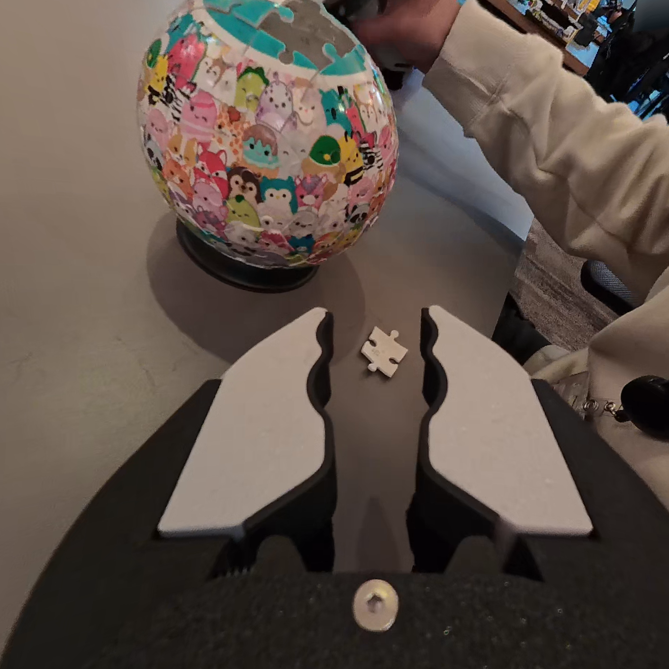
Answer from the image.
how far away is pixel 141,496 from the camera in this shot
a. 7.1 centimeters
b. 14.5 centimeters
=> a
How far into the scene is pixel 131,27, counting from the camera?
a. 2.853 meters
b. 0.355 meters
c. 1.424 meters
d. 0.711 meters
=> b
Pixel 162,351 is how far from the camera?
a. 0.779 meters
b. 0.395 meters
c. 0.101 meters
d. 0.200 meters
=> d
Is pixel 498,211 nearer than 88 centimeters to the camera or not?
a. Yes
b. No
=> a
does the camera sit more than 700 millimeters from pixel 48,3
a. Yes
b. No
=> b
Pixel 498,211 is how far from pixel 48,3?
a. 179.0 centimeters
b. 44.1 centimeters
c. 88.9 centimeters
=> b
